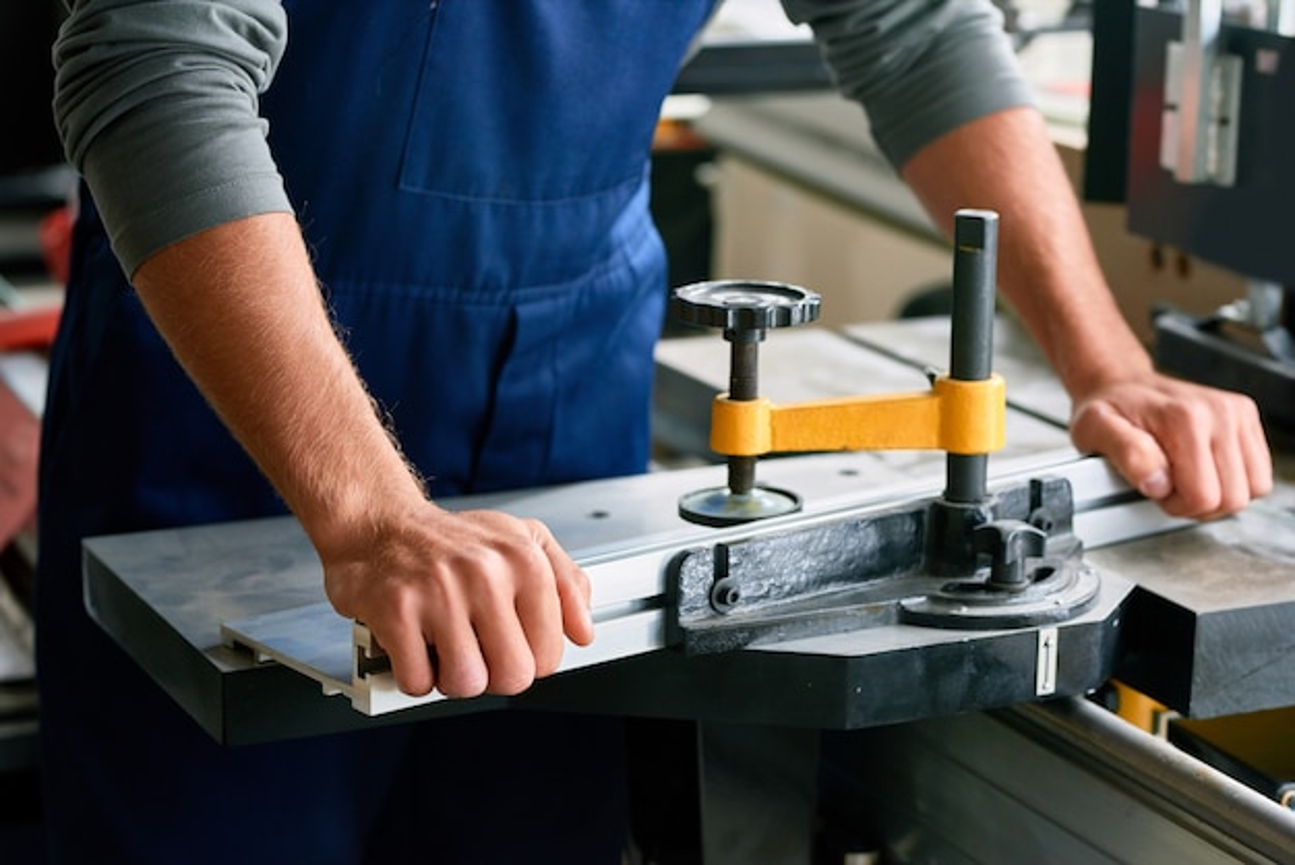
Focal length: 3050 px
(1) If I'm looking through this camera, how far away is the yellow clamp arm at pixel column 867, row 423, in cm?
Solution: 142.4 cm
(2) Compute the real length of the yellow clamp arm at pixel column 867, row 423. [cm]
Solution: 13.8 cm
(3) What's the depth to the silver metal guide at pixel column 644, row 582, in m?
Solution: 1.366 m
